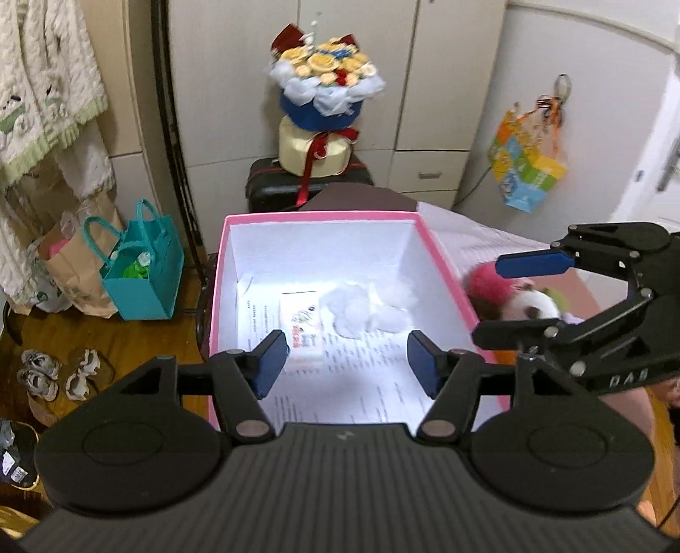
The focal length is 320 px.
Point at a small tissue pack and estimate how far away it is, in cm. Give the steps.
Pixel: (302, 328)
Edges: (281, 328), (320, 324)
Span in the image = sqrt((320 - 281)^2 + (328 - 324)^2) = 39 px
Actual span ≈ 4.0 cm
Depth = focal length * actual span / span in the image = 320 * 4.0 / 39 = 32.8 cm
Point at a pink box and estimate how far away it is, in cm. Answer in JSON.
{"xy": [323, 217], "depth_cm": 32.1}
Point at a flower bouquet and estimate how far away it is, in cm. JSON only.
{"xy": [327, 85], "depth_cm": 59.2}
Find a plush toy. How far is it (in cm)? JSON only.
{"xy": [531, 306], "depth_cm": 32.1}
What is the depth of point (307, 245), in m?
0.342
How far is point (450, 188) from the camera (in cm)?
127.9
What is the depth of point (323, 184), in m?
0.815
